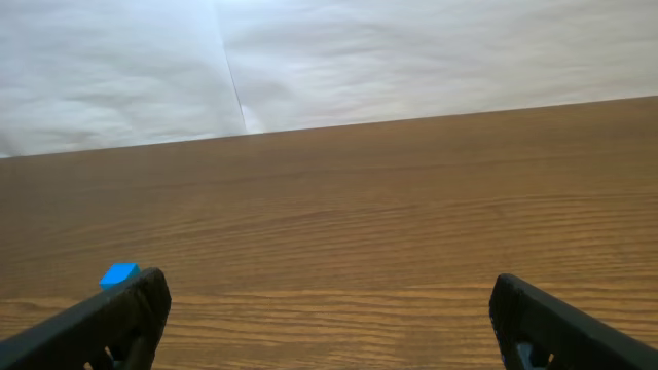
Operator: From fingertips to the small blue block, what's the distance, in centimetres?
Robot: 32.0
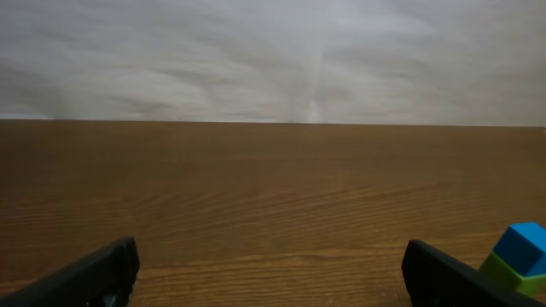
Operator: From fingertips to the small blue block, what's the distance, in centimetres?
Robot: 23.9
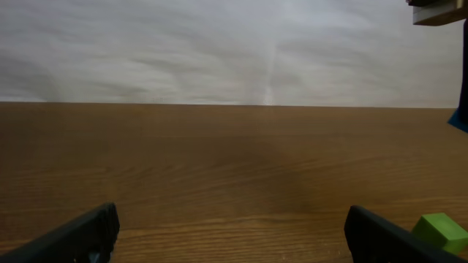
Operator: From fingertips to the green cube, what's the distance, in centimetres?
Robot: 23.3
